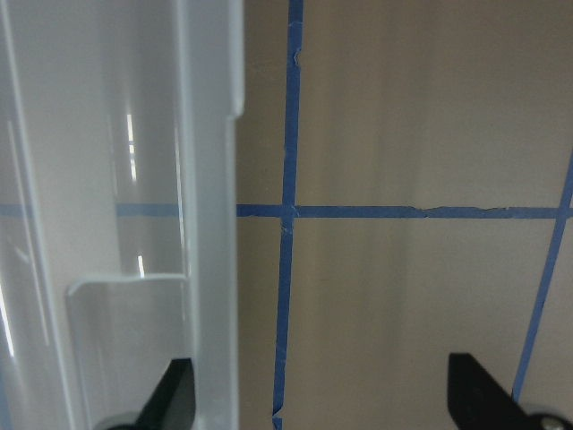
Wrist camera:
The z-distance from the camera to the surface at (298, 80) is 30cm.
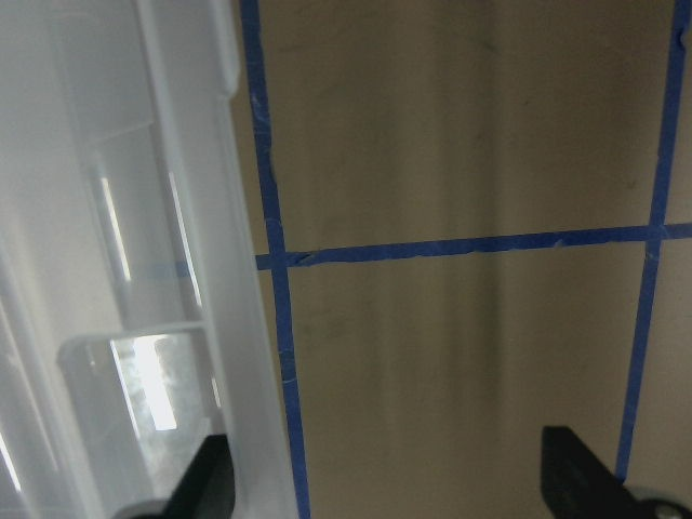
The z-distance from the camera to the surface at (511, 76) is 28cm.
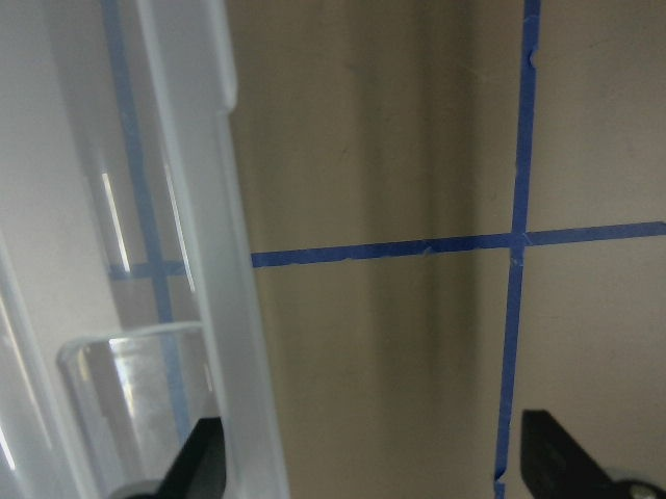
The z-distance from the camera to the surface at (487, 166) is 31cm.
